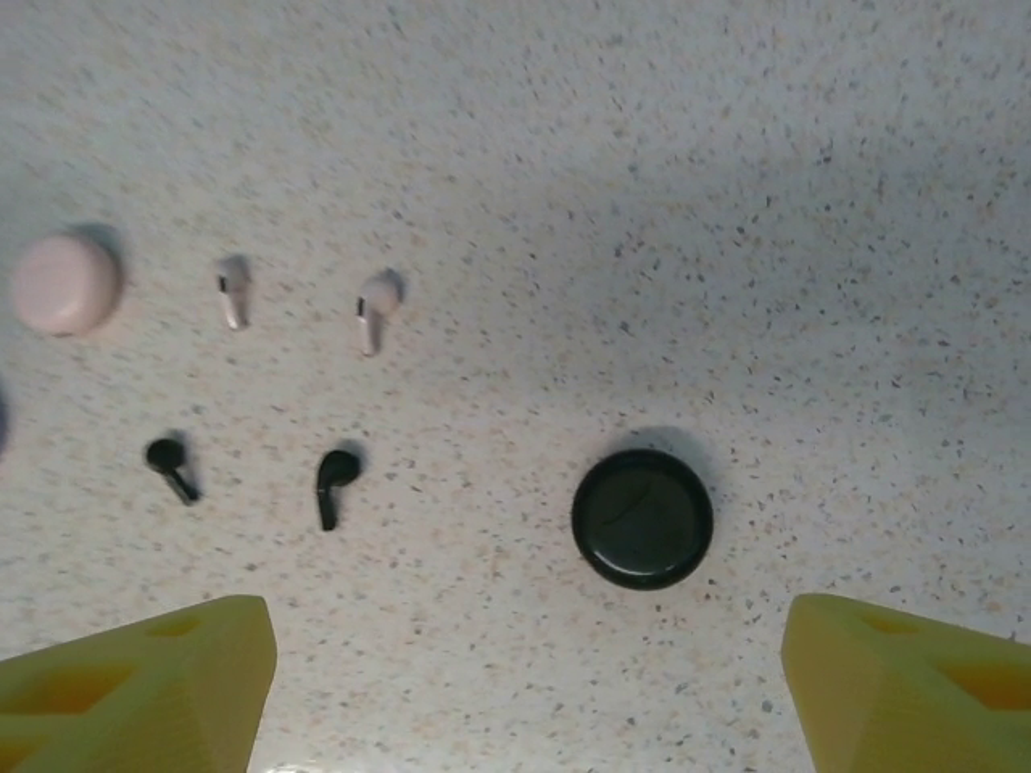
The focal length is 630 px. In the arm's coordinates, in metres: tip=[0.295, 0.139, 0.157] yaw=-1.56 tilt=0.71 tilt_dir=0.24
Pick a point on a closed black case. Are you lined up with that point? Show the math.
Closed black case: at (641, 517)
Where the gripper would land if lowered straight down: (596, 576)
Gap right in the image ≈ 0.016 m
Gap up in the image ≈ 0.019 m
Image right, in the arm's axes = (cos(yaw), sin(yaw)) = (cos(-1.56), sin(-1.56)) = (0.011, -1.000)
Image up, in the arm's axes = (-sin(yaw), cos(yaw)) = (1.000, 0.011)
Move = gap right * image right + gap up * image up = 0.016 * (0.011, -1.000) + 0.019 * (1.000, 0.011) = (0.019, -0.016) m
Target = tip + move = (0.295, 0.139) + (0.019, -0.016) = (0.314, 0.123) m
Distance to move = sqrt(0.019^2 + (-0.016)^2) = 0.025 m
Lined up (within 0.02 m)? 0.025 >= 0.02, so no
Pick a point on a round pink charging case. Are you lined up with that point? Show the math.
Round pink charging case: at (66, 285)
Where the gripper would land if lowered straight down: (596, 576)
Gap right in the image ≈ -0.233 m
Gap up in the image ≈ 0.124 m
Image right, in the arm's axes = (cos(yaw), sin(yaw)) = (cos(-1.56), sin(-1.56)) = (0.011, -1.000)
Image up, in the arm's axes = (-sin(yaw), cos(yaw)) = (1.000, 0.011)
Move = gap right * image right + gap up * image up = -0.233 * (0.011, -1.000) + 0.124 * (1.000, 0.011) = (0.121, 0.234) m
Target = tip + move = (0.295, 0.139) + (0.121, 0.234) = (0.416, 0.373) m
Distance to move = sqrt(0.121^2 + 0.234^2) = 0.263 m
Lined up (within 0.02 m)? 0.263 >= 0.02, so no
